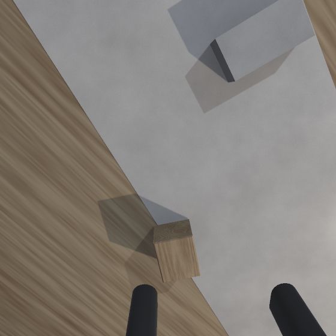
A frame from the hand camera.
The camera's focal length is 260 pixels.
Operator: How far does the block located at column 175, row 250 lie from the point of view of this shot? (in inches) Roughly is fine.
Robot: The block located at column 175, row 250 sits about 10 inches away.
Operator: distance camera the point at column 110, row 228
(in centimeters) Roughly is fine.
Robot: Roughly 28 centimeters from the viewpoint.
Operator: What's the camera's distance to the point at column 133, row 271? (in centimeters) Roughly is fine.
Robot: About 29 centimeters from the camera.
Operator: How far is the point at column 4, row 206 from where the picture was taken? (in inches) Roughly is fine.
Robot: The depth is 11 inches.
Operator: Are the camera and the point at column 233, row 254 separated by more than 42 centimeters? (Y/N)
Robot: N
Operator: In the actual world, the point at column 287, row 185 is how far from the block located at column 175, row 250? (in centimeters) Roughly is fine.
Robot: It comes to 13 centimeters.
